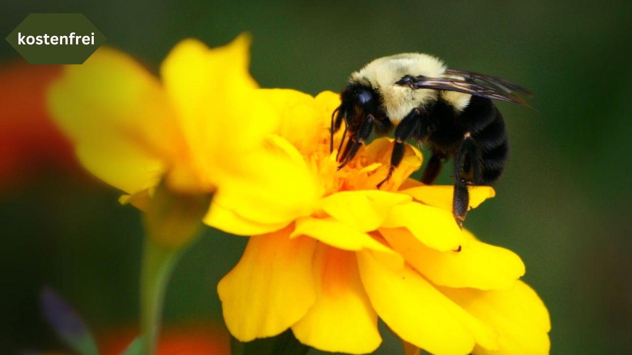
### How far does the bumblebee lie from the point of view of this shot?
10.9 cm.

